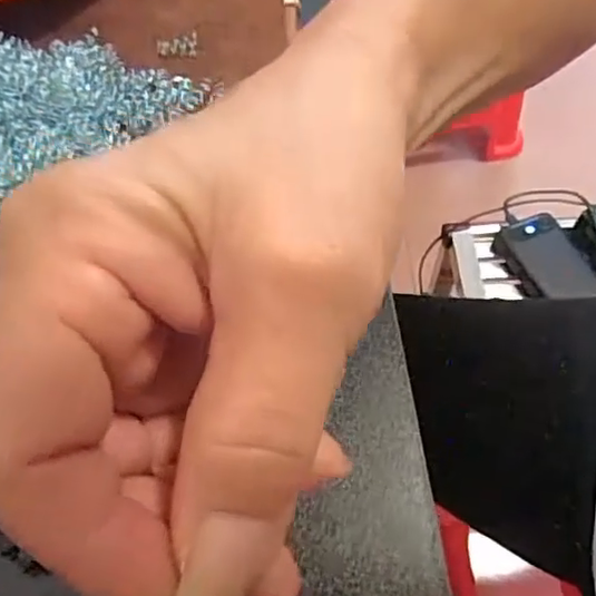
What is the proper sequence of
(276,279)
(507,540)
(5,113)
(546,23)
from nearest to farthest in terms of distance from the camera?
(276,279) < (546,23) < (5,113) < (507,540)

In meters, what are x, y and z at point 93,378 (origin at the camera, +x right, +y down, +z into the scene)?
(-0.033, 0.013, 0.104)

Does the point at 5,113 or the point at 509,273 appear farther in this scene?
the point at 509,273

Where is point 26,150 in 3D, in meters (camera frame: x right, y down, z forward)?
(-0.111, -0.060, 0.260)

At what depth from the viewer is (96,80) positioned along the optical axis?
288 mm

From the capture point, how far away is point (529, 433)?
489mm

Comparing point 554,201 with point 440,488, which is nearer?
point 440,488

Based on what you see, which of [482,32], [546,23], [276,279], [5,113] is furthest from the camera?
[5,113]

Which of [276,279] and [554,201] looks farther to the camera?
[554,201]

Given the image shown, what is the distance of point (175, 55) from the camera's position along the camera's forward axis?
0.315 metres

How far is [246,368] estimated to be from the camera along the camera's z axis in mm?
107

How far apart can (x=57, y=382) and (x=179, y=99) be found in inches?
8.40

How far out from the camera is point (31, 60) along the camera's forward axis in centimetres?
28.4

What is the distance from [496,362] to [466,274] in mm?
280

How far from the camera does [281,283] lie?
0.106 metres

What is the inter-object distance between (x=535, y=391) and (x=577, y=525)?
95 mm

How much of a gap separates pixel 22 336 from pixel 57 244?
0.016 metres

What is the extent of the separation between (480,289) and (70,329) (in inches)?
27.68

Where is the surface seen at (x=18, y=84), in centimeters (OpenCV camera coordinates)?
(-12.1, -9.2, 27.5)

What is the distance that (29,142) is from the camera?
0.860 feet

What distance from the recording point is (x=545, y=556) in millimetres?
458

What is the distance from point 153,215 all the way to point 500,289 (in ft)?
2.284

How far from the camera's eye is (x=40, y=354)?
10.0 centimetres
